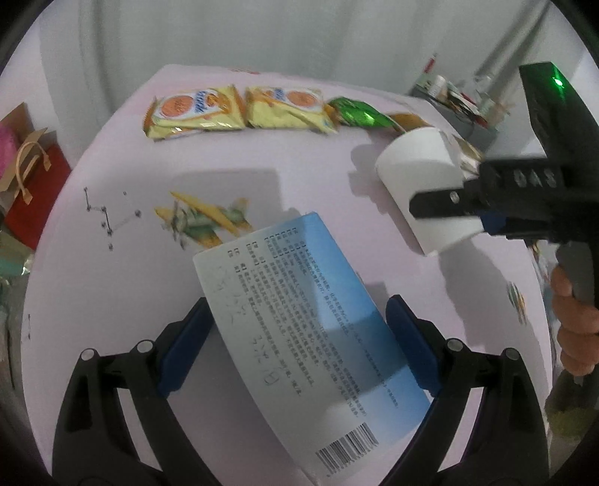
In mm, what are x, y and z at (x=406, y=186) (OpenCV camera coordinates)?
(77, -36, 152)

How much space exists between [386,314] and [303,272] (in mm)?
49

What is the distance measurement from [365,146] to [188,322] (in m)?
0.227

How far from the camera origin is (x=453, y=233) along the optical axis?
13.0 centimetres

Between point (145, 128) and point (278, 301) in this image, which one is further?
point (145, 128)

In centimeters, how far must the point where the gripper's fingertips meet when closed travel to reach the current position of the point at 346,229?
6.2

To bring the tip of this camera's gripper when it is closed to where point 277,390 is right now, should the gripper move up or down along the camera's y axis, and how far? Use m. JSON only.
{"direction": "down", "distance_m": 0.027}

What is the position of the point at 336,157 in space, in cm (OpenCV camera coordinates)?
(3.5, -7.4, 20.4)

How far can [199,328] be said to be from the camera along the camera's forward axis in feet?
0.298

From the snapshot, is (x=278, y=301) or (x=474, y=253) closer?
(x=278, y=301)

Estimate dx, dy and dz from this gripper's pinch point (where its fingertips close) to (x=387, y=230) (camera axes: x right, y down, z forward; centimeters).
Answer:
(6.9, -4.0, 4.0)

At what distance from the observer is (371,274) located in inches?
5.79

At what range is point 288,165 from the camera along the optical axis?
0.186 meters

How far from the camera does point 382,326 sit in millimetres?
97

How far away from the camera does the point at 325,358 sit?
87mm

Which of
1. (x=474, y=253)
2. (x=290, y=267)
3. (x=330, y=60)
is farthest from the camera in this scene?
(x=330, y=60)

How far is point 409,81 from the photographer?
69.7cm

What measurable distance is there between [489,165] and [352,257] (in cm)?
10.3

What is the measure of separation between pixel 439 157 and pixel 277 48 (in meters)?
0.774

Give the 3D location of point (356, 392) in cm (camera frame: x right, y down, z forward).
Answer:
(2.4, 6.5, 7.9)

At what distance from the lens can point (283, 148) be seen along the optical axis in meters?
0.196

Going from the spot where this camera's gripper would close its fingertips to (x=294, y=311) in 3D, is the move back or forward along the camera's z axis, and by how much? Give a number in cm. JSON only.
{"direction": "back", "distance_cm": 3.6}

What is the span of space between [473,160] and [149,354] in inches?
15.21

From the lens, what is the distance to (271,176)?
175 millimetres

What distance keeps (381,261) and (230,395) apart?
127mm

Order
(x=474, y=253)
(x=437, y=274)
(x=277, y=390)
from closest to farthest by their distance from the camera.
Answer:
(x=277, y=390)
(x=437, y=274)
(x=474, y=253)

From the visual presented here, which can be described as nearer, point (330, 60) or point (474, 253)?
point (474, 253)
